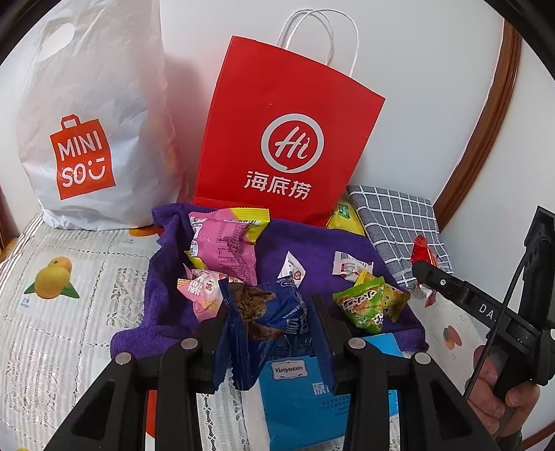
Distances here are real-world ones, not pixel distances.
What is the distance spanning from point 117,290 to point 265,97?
0.275m

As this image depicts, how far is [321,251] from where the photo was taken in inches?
14.61

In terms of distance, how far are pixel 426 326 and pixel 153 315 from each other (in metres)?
0.404

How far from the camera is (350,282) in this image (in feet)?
1.081

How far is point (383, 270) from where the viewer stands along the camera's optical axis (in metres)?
0.345

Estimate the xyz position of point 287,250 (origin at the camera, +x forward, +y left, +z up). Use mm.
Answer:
(344, -15, -38)

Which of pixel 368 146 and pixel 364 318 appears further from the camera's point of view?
pixel 368 146

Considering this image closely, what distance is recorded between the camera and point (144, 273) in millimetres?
225

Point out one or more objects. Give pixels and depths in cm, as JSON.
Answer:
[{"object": "blue snack packet", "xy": [272, 319], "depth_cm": 10.4}, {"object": "purple cloth", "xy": [166, 304], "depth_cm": 17.3}]

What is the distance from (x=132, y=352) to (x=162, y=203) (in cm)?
20.3

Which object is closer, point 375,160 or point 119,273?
point 119,273

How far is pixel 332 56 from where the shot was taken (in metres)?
0.304

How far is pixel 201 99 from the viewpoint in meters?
0.305

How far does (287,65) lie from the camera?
0.716 ft

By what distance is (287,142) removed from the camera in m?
0.280

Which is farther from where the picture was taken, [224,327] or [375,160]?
[375,160]

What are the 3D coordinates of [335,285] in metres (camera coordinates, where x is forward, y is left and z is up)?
(0.316, -0.085, -0.086)

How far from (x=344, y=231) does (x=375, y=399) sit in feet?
1.179
